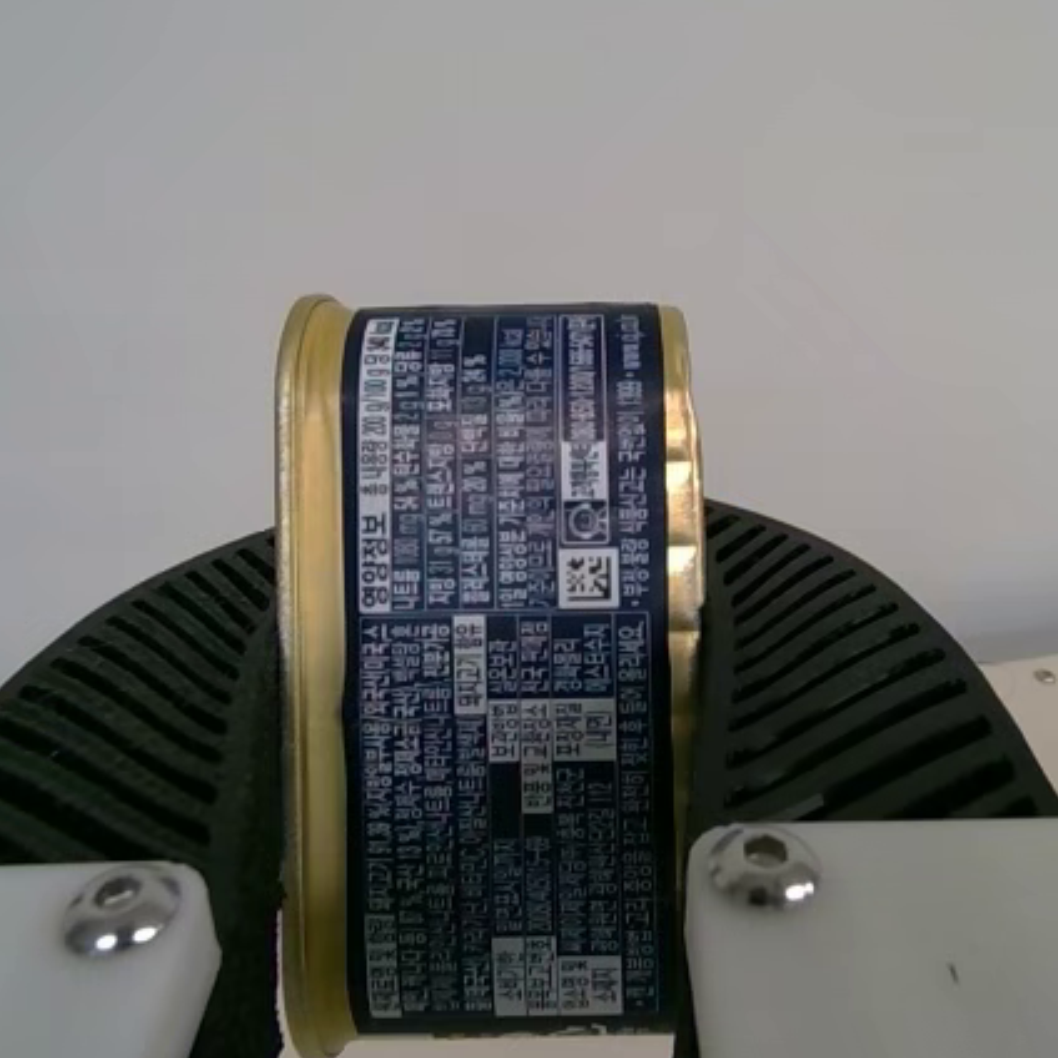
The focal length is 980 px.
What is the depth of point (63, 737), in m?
0.09
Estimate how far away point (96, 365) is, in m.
0.44
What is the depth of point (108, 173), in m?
0.40
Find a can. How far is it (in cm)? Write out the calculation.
Pixel: (492, 540)
Endpoints: (490, 308), (490, 1034)
Size in pixels = 1034 − 308 = 726 px
True size ≈ 7.8 cm
Distance from the camera = focal length × true size ÷ size in pixels = 980 × 7.8 ÷ 726 = 10.5 cm
